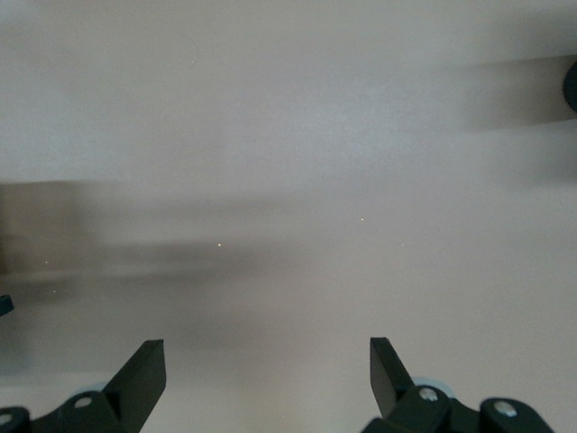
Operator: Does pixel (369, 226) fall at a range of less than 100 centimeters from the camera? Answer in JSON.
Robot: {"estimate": true}
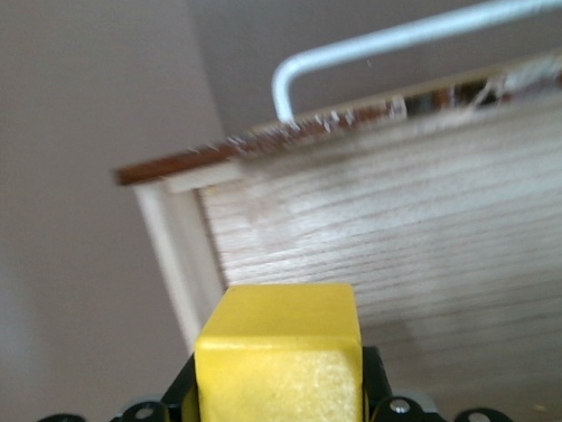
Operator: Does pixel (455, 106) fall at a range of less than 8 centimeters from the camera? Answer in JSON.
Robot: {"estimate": false}
